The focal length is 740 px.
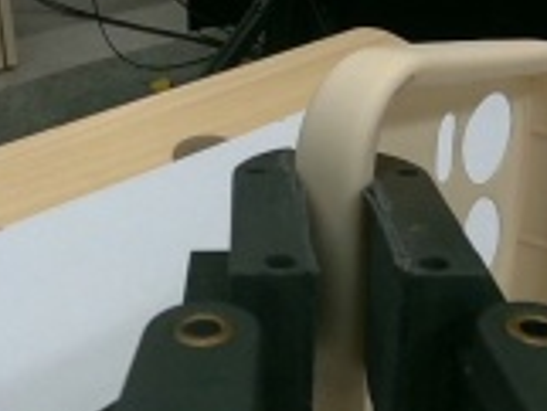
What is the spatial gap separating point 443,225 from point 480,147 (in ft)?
1.405

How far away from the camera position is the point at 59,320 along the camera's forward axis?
35.0 cm

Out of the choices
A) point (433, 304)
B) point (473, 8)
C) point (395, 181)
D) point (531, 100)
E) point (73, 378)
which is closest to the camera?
point (433, 304)

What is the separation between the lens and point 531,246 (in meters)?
0.192

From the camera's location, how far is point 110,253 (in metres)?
0.387

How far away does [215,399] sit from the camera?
0.062 m

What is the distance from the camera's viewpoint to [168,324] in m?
0.072

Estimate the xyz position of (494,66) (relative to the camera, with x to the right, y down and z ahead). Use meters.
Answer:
(0.043, -0.027, 0.142)

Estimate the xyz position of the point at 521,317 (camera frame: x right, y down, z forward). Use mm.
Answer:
(24, 11, 73)

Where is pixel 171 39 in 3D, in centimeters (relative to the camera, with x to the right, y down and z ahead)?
(-27.3, -44.7, 194.7)

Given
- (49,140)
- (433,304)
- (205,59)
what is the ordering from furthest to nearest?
(205,59) → (49,140) → (433,304)

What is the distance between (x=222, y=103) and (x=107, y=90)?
124.7 cm

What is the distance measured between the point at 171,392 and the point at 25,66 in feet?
6.088

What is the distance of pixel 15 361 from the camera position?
0.329 meters

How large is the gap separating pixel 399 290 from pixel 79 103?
1.678 m

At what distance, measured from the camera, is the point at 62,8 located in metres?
2.024

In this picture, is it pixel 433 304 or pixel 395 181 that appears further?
pixel 395 181

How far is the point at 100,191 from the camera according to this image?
0.426 m

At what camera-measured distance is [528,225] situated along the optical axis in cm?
19.0

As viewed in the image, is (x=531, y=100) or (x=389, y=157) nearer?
(x=389, y=157)

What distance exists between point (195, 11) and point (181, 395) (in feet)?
5.411

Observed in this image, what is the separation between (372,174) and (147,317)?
0.906 ft

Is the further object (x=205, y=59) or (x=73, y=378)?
(x=205, y=59)
